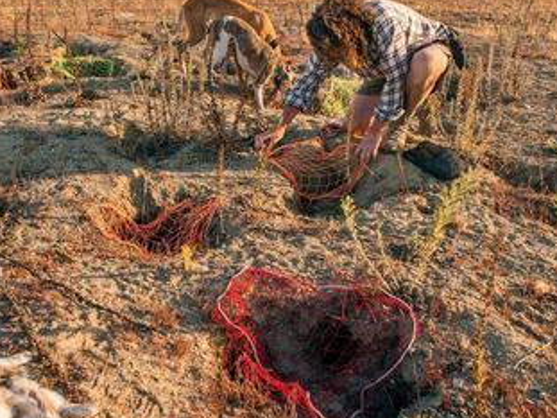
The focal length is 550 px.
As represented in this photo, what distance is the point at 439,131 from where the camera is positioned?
5.88 meters

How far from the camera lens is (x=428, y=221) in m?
4.20

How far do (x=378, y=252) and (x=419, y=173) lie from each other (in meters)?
1.22

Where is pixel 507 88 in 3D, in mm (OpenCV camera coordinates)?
(3008, -1614, 7696)

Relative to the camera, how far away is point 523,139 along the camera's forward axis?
6.19 metres

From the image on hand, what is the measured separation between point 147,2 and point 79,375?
1590cm

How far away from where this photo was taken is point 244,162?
16.0ft

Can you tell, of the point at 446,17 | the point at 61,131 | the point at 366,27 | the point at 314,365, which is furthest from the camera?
the point at 446,17

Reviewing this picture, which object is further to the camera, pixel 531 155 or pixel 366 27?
pixel 531 155

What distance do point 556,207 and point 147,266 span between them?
3276 millimetres

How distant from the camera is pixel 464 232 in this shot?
4.12m

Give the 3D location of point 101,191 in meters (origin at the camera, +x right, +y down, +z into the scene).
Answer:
(-1.37, -0.14, 4.09)

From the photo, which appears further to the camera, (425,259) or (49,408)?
(425,259)

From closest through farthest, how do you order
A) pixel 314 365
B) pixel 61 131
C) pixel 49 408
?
pixel 49 408, pixel 314 365, pixel 61 131

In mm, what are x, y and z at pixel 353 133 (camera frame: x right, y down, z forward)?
(673, -700, 5166)

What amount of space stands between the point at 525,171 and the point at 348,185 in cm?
195

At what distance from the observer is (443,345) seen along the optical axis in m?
3.06

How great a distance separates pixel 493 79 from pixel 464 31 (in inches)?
204

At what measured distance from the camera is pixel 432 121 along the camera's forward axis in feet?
18.7

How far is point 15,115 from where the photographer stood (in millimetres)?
5492

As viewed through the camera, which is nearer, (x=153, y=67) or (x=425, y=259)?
(x=425, y=259)

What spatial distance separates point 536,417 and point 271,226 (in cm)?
197

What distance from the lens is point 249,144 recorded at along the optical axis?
5.13 metres
